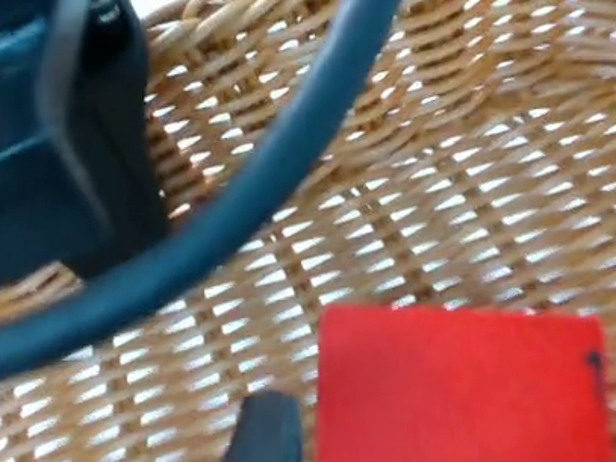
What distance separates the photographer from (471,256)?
0.244 meters

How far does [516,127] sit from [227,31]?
8.9cm

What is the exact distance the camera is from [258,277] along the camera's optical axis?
0.252 m

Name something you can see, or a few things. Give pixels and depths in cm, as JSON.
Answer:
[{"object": "red cube", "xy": [465, 423], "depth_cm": 17.0}]

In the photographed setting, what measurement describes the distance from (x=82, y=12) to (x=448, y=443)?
0.098 m

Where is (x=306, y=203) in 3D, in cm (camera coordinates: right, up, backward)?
(0.0, 0.8, -25.9)

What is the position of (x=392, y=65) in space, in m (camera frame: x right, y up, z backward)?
(0.022, 0.044, -0.245)

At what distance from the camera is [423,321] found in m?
0.176

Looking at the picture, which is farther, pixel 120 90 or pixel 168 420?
pixel 168 420

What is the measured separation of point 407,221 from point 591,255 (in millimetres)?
47

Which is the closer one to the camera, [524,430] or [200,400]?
[524,430]

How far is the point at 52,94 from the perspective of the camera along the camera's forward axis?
121 millimetres

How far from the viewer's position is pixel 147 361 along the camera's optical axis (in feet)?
0.808

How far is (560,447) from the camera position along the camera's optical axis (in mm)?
166

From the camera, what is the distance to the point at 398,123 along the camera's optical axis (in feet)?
0.844

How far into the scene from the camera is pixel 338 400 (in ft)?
0.566

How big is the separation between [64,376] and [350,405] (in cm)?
10.6

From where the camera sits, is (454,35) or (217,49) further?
(454,35)
